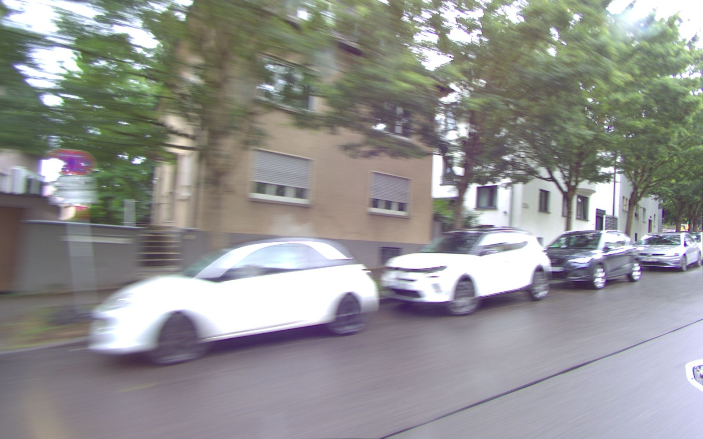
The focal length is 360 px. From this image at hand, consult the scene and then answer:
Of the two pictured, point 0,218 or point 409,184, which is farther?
point 409,184

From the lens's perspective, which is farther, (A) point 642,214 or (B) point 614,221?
(A) point 642,214

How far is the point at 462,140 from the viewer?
435 inches

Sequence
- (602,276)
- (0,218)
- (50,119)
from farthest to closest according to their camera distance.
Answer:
(602,276), (0,218), (50,119)

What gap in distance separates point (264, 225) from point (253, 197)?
36.2 inches

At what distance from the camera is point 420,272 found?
6.60 metres

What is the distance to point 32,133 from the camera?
5514 mm

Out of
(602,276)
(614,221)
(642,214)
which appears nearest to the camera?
(602,276)

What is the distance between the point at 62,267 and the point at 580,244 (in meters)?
13.2

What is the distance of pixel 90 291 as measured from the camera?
831 centimetres

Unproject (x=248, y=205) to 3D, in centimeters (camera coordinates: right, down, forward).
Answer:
(-323, -50, 1100)

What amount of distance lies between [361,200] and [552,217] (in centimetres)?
1357

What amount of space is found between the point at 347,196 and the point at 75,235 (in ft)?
25.9

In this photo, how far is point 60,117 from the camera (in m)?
7.12

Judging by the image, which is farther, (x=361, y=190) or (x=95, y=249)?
(x=361, y=190)

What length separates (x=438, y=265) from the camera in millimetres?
6651

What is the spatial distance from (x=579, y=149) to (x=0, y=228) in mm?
18685

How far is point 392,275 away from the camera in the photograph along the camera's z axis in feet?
23.4

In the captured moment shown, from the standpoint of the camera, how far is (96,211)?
2011 cm

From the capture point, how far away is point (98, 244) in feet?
29.4

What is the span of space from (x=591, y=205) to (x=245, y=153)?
934 inches

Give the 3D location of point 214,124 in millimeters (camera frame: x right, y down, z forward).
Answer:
(-2671, -1793, 6900)

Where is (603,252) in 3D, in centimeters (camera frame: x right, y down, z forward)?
(684, 82, 990)
